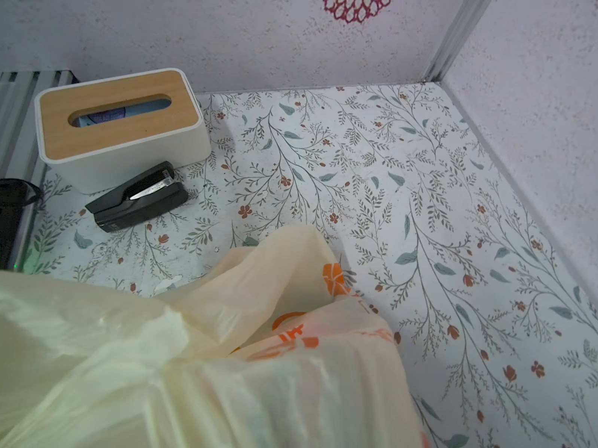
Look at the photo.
How far across, left or right, is the black stapler at pixel [138, 197] from the jaws?
1) left 22 cm 2) right 22 cm
Answer: 1
Which gripper-frame move puts the fingers right at the tissue box at pixel [119, 117]?
1) right 26 cm; up 5 cm; forward 29 cm 2) left 26 cm; down 5 cm; forward 29 cm 3) left 26 cm; up 5 cm; forward 29 cm 4) right 26 cm; down 5 cm; forward 29 cm
Answer: 3
